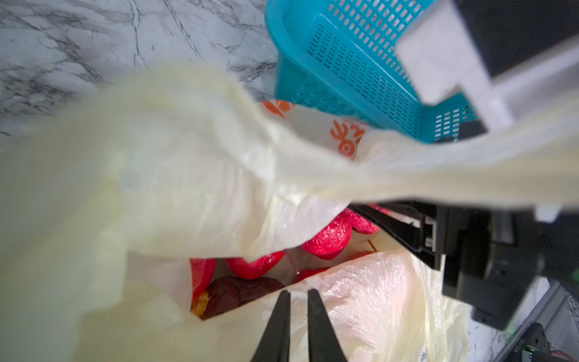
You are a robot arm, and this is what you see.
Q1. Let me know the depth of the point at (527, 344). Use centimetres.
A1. about 36 cm

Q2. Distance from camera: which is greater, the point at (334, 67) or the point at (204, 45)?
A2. the point at (334, 67)

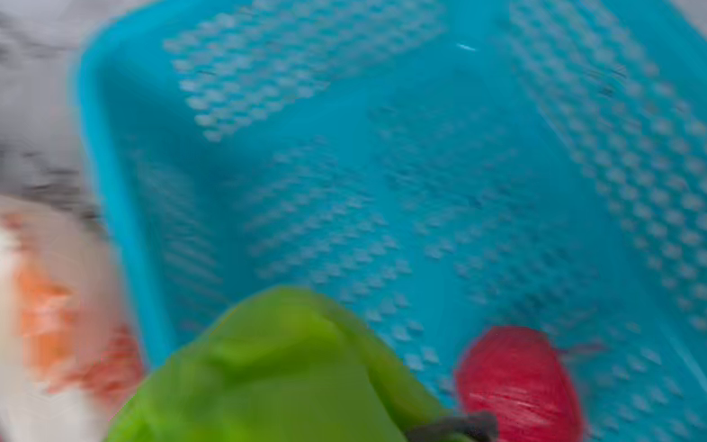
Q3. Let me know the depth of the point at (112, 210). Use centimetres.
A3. about 25 cm

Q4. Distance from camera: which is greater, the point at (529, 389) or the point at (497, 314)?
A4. the point at (497, 314)

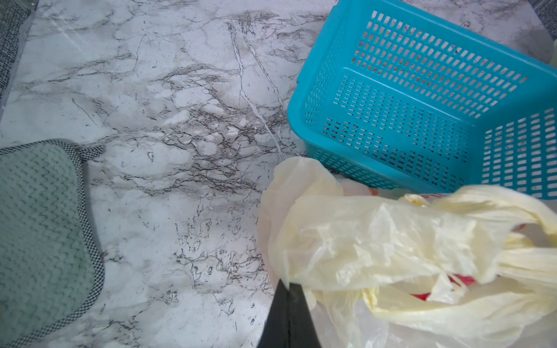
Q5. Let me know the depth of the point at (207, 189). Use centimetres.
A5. about 28 cm

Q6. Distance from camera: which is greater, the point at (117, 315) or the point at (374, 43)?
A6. the point at (374, 43)

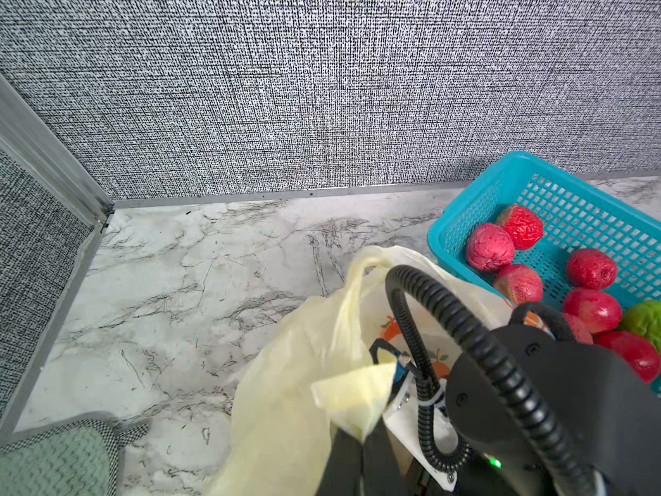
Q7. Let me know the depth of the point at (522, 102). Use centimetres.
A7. about 45 cm

